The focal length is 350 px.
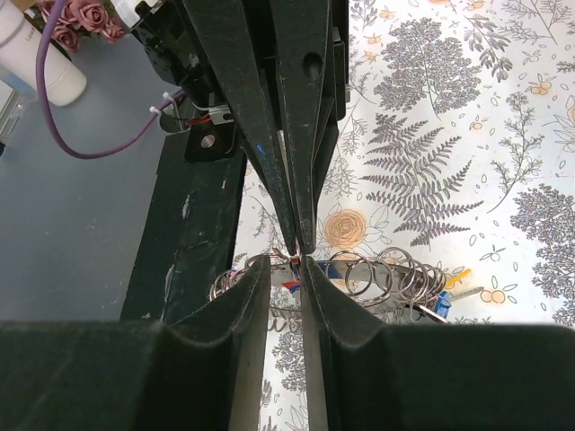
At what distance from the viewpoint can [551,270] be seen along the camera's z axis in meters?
0.258

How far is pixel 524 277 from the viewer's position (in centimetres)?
26.2

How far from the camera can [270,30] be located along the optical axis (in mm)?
132

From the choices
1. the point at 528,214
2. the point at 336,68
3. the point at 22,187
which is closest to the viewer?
the point at 336,68

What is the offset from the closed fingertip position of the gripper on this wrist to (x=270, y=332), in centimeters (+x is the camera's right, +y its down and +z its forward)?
(-1.4, 8.0, 16.1)

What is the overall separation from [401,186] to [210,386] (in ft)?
1.013

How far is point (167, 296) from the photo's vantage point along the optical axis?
0.364 m

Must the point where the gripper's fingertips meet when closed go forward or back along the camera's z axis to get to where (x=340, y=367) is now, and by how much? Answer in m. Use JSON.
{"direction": "back", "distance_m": 0.101}

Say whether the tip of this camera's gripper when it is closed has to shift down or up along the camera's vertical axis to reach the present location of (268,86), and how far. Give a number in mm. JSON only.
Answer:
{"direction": "up", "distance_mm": 73}

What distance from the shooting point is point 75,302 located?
406 millimetres

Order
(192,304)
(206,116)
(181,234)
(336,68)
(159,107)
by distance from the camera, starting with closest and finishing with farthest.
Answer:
(336,68), (192,304), (181,234), (206,116), (159,107)

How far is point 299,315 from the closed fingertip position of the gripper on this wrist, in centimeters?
17.2

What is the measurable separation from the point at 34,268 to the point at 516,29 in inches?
25.09

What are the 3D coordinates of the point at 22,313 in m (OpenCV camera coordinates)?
(-0.326, 0.116, 0.428)

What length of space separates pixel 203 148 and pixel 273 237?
16.6cm

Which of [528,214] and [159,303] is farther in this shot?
[159,303]

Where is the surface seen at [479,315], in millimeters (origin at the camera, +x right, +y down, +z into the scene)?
(143, 72, 261)

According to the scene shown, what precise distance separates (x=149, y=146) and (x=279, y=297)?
303 mm

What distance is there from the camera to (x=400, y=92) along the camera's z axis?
0.381m

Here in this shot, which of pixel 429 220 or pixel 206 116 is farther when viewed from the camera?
pixel 206 116

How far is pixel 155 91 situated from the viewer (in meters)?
0.548

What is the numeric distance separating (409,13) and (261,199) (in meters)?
0.298

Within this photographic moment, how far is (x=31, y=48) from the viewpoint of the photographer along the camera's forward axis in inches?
21.32

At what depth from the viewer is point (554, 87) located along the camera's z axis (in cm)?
32.2

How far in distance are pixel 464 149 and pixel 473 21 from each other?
176 millimetres

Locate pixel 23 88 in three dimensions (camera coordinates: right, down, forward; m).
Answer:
(-0.490, -0.243, 0.648)

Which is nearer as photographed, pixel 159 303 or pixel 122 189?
pixel 159 303
